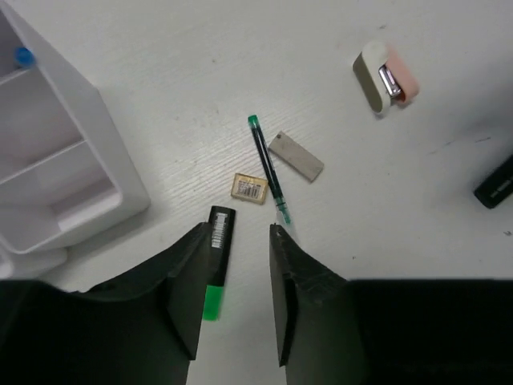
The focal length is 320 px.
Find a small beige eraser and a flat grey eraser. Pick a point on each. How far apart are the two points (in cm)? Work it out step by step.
Small beige eraser: pixel (249, 188), depth ≈ 29.8 cm
Flat grey eraser: pixel (296, 156), depth ≈ 30.3 cm
Gap across the image ≈ 5.4 cm
Depth gap = 30.3 − 29.8 = 0.5 cm
Total distance = √(gap across the image² + depth gap²) = √(5.4² + 0.5²) = 5.4 cm
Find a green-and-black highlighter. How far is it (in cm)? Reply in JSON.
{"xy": [215, 261], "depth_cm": 29.0}
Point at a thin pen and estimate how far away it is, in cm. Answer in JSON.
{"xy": [268, 168], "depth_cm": 30.7}
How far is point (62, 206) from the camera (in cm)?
30.4
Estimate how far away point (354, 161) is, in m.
0.314
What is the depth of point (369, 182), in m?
0.312
